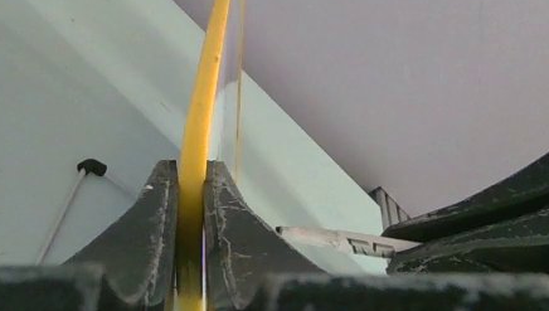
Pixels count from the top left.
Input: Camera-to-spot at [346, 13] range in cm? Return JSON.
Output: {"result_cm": 81.7}
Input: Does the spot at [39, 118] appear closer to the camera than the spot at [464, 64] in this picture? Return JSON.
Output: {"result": true}
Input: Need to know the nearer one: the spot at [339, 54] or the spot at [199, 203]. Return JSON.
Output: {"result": "spot at [199, 203]"}
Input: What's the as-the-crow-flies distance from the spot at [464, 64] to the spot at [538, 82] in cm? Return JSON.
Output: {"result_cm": 11.0}
